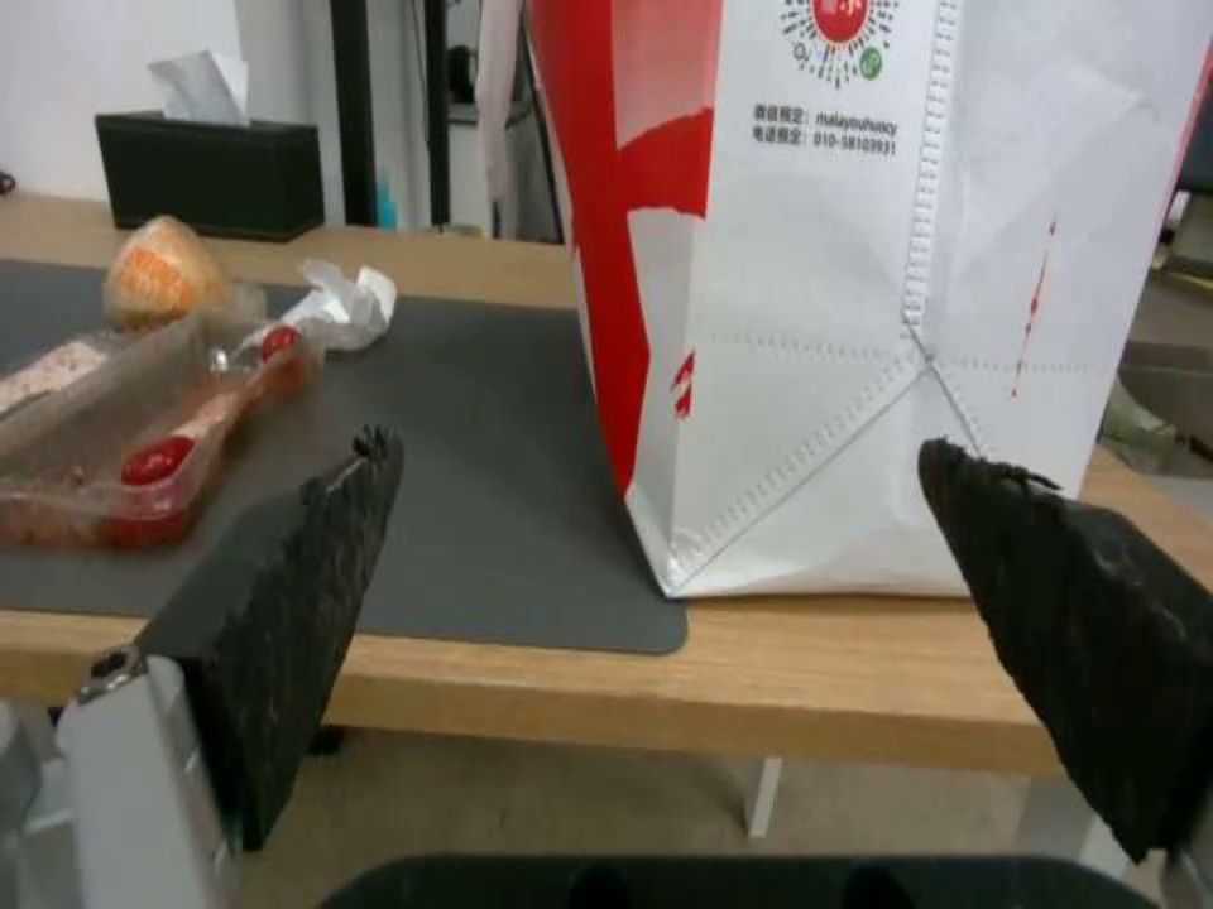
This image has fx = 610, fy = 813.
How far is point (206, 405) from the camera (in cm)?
37.2
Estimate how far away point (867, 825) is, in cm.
111.3
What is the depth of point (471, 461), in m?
0.37
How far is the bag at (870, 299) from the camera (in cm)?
28.5
